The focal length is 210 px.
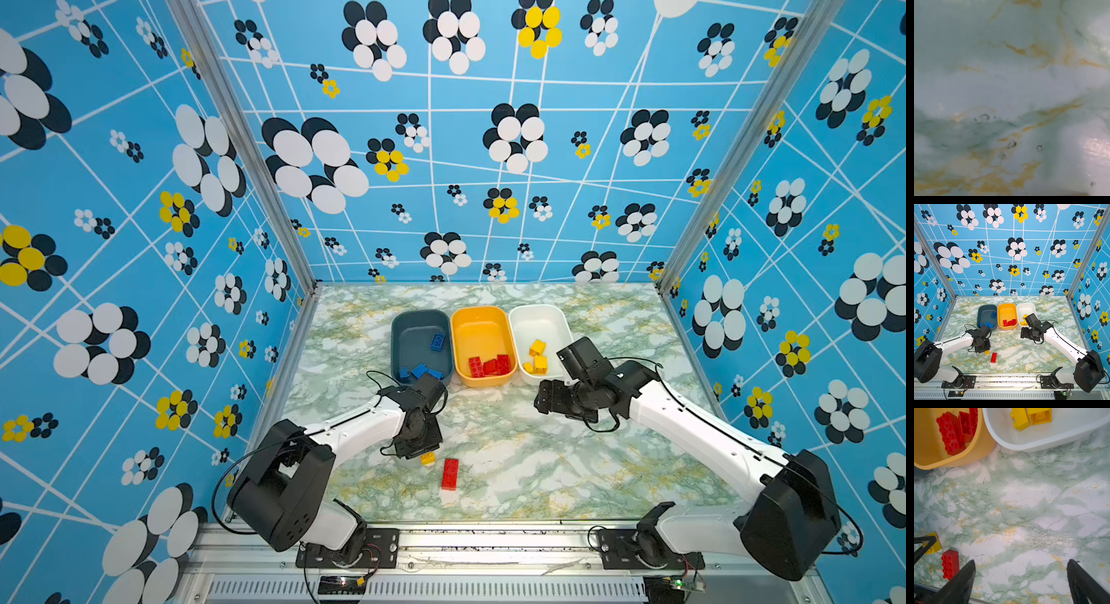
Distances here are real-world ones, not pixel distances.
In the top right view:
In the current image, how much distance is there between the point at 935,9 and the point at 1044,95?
4.1 cm

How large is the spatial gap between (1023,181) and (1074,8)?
0.065 m

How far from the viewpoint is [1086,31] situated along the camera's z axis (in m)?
0.068

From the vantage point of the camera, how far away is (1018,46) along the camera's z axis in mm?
71

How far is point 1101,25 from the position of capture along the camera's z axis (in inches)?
2.62

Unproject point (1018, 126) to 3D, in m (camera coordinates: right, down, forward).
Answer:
(0.003, 0.010, 0.080)

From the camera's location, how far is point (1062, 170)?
0.278ft

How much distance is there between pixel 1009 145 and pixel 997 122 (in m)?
0.010

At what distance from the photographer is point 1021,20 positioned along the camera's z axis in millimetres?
69

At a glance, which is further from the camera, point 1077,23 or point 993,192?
point 993,192

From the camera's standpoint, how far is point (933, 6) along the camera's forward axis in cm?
7.0

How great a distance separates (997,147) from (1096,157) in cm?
4.1

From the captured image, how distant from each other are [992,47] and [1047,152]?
4.2cm

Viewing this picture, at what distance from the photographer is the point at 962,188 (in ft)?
0.295

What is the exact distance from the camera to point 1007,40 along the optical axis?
0.071 metres

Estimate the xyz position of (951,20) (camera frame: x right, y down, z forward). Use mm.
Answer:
(-17, -21, 70)

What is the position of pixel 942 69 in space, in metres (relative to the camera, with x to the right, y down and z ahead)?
(-0.021, -0.008, 0.075)

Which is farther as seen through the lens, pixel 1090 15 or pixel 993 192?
pixel 993 192

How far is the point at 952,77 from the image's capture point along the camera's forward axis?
0.249 ft
